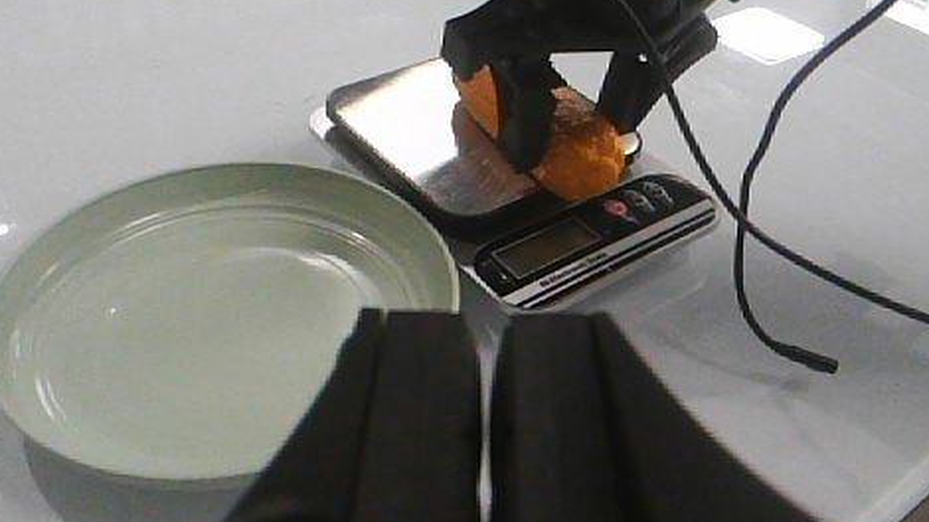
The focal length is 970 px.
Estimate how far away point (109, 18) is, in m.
0.70
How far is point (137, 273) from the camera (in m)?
0.46
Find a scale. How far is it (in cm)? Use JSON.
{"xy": [534, 248], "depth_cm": 47.0}
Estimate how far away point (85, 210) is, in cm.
46.4
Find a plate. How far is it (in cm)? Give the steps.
Pixel: (165, 333)
Edge pixels: (38, 444), (361, 180)
Apparent size = √((361 − 38)² + (444 − 180)²) = 417 px
True size ≈ 19.2 cm
Distance = focal length × true size ÷ apparent size = 970 × 19.2 ÷ 417 = 44.7 cm
